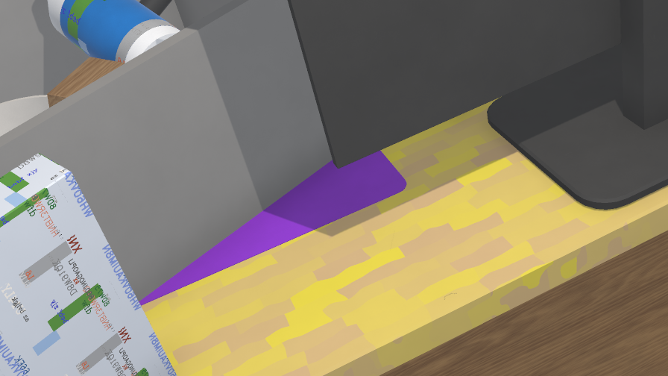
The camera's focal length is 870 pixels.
1. Can you tell how far the spot at (102, 254) is from the camera?
A) 20.4 in
B) 48.0 in
C) 31.3 in
D) 13.3 in
A)
2. Calculate the distance from the spot at (160, 4) to the spot at (385, 261).
A) 13.5 in
B) 29.1 in
A)
3. distance from camera to the spot at (490, 119)?
A) 14.4 in
B) 28.7 in
C) 10.2 in
D) 20.3 in
B)
